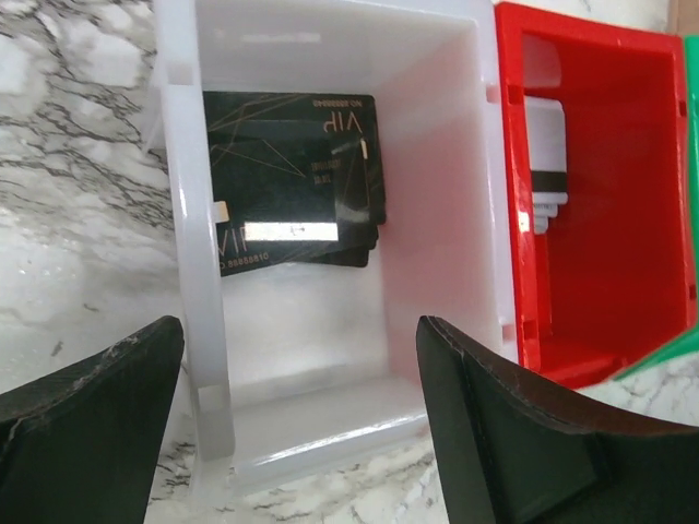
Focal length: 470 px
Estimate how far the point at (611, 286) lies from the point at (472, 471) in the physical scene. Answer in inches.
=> 8.3 inches
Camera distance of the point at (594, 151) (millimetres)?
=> 269 millimetres
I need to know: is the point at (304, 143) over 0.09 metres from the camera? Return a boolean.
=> True
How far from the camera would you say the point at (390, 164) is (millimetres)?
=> 231 millimetres
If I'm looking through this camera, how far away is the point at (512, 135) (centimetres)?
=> 18.1 centimetres
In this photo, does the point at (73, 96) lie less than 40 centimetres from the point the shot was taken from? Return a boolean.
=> True
